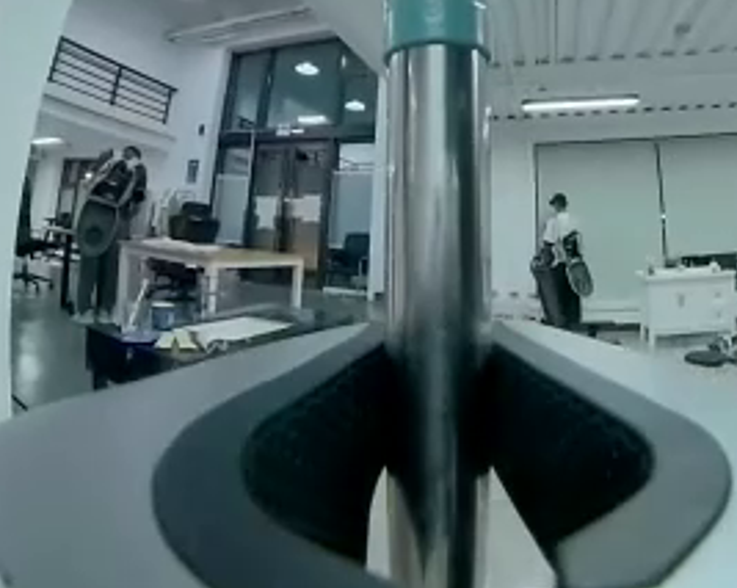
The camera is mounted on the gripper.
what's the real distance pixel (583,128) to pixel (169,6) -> 7.67 meters.
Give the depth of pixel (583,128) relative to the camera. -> 4.75 meters.
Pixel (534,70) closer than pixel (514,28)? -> No.
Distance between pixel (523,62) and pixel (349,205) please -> 3.74 meters.
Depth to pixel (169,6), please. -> 6.31 meters.
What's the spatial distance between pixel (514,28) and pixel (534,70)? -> 0.81 meters.
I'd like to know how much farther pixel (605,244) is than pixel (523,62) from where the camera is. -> 1.73 meters.
